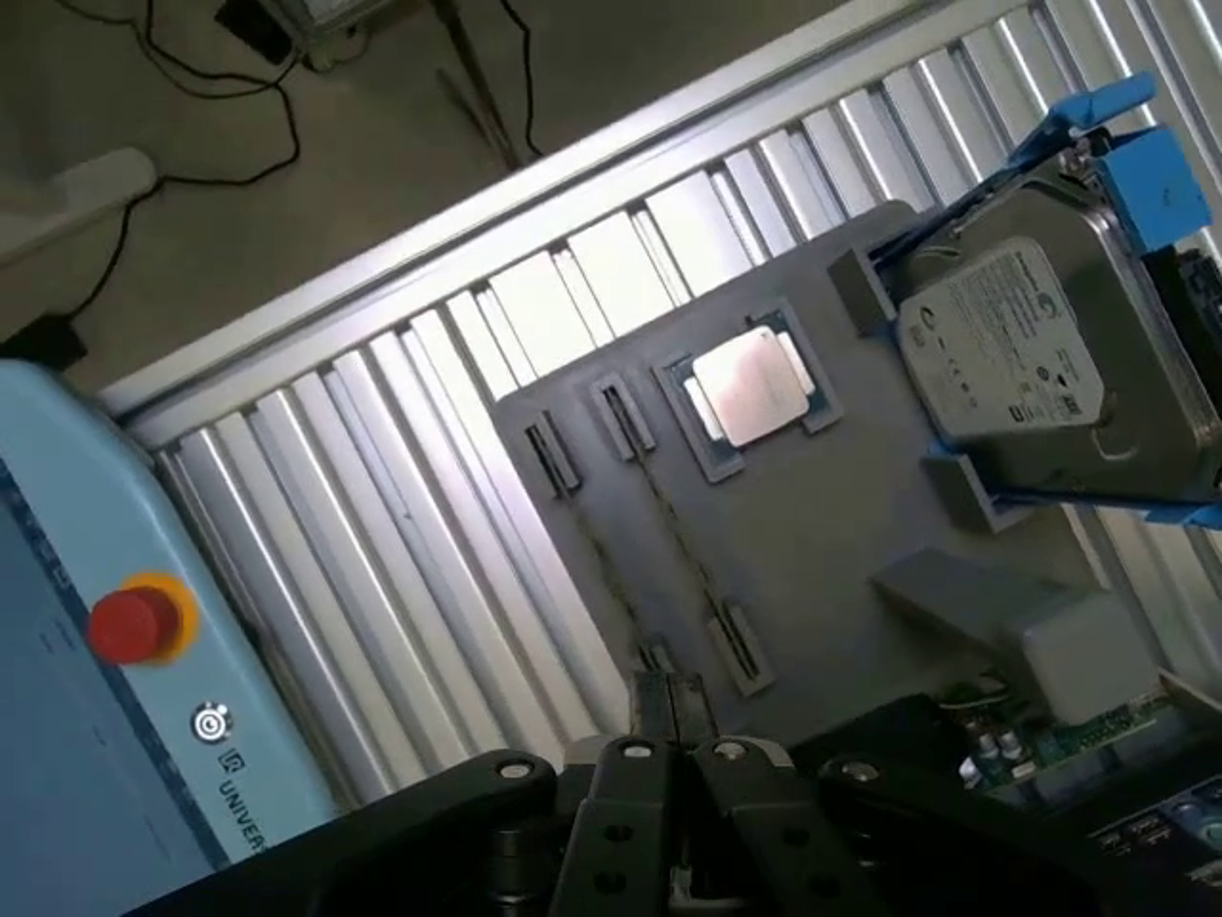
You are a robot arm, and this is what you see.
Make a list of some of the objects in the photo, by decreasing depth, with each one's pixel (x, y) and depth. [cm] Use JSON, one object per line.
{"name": "gray plastic block", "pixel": [963, 495], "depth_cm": 30.4}
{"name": "gray plastic block", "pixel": [865, 300], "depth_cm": 30.3}
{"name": "green circuit board", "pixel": [988, 705], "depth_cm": 28.6}
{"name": "silver hard drive", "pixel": [1032, 335], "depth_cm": 22.9}
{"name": "gray plastic block", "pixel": [1079, 652], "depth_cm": 19.3}

